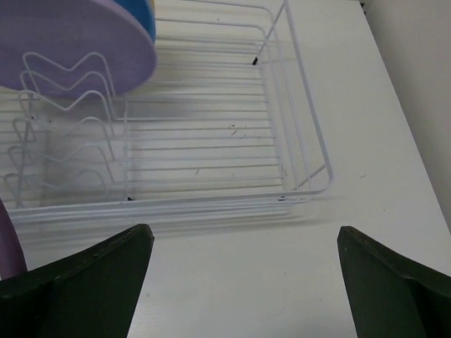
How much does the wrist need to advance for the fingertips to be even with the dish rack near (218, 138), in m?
Roughly 0.264 m
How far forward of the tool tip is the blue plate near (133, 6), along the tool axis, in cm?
Roughly 27.4 cm
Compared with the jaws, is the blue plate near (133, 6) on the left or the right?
Left
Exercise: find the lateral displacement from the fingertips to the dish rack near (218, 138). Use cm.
Left by 4.8 cm
